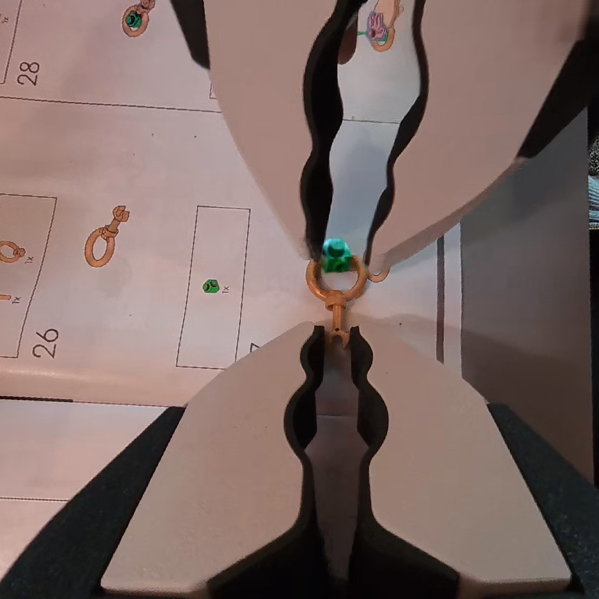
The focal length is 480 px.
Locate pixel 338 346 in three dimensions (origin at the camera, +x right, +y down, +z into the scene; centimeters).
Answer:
(1.3, 1.6, 14.5)

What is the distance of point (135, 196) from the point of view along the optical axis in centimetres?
16.5

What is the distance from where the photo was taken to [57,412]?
0.142 m

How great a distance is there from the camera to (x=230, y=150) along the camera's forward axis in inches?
6.68

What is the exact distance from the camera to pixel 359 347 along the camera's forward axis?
0.119 meters

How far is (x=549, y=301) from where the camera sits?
14.7 cm

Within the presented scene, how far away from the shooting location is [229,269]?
0.155 metres

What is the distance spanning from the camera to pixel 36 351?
0.487 feet

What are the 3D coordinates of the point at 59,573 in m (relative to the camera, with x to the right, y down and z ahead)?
(-0.033, 0.038, 0.064)

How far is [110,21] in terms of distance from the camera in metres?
0.189

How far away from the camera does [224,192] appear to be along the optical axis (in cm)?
16.4
